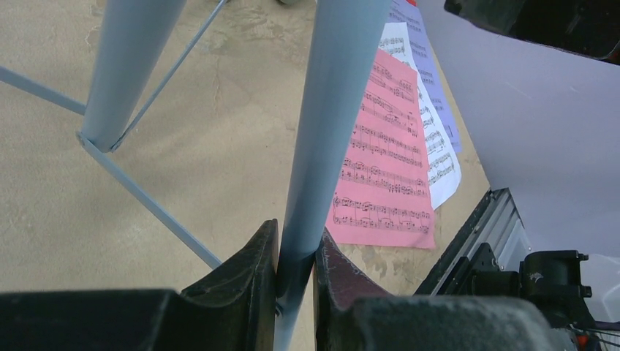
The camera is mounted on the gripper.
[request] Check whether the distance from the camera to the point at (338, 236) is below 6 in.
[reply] no
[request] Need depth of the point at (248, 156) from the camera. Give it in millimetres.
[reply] 296 mm
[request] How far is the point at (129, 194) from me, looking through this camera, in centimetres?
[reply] 22.6 cm
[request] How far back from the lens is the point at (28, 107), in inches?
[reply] 7.9 in
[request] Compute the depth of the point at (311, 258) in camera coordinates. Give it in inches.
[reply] 3.8 in
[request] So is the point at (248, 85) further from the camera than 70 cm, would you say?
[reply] no
